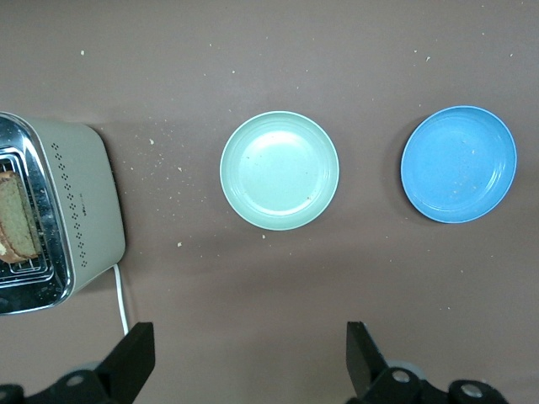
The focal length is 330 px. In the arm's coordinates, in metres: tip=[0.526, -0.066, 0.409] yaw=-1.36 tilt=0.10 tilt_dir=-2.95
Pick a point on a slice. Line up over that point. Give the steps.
Slice: at (18, 246)
Where the gripper would land: (266, 196)
Offset right in the image ≈ -0.281 m
Offset up in the image ≈ -0.019 m
Image right, in the arm's axes = (cos(yaw), sin(yaw)) = (cos(-1.36), sin(-1.36)) = (0.209, -0.978)
Image up, in the arm's axes = (-sin(yaw), cos(yaw)) = (0.978, 0.209)
Move = offset right × image right + offset up × image up = -0.281 × (0.209, -0.978) + (-0.019) × (0.978, 0.209) = (-0.077, 0.271) m
New position = tip + move = (0.526, -0.066) + (-0.077, 0.271) = (0.449, 0.205) m
Length of the move = √((-0.077)² + 0.271²) = 0.282 m
Lined up already (within 0.02 m)? 0.282 ≥ 0.02, so no
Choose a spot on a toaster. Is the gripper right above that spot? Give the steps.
Toaster: at (59, 159)
Where the gripper would land: (266, 196)
Offset right in the image ≈ -0.260 m
Offset up in the image ≈ 0.076 m
Image right, in the arm's axes = (cos(yaw), sin(yaw)) = (cos(-1.36), sin(-1.36)) = (0.209, -0.978)
Image up, in the arm's axes = (-sin(yaw), cos(yaw)) = (0.978, 0.209)
Move = offset right × image right + offset up × image up = -0.260 × (0.209, -0.978) + 0.076 × (0.978, 0.209) = (0.020, 0.270) m
New position = tip + move = (0.526, -0.066) + (0.020, 0.270) = (0.546, 0.204) m
Length of the move = √(0.020² + 0.270²) = 0.271 m
Lined up (within 0.02 m)? 0.271 ≥ 0.02, so no
